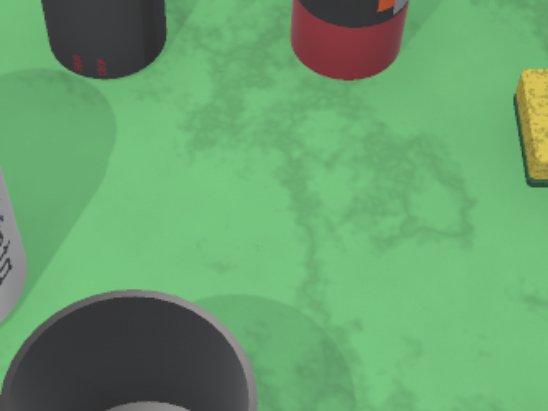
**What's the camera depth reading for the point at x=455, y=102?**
23.6 in.

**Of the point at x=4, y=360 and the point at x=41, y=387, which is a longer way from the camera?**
That's the point at x=4, y=360.

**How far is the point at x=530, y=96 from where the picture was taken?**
The camera is 22.5 in from the point at x=530, y=96.

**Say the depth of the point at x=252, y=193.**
22.1 in.

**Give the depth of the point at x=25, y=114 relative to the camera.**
Maybe 23.1 in.

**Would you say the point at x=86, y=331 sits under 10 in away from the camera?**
nope

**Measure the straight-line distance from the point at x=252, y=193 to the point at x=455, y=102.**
It's about 4.7 in.

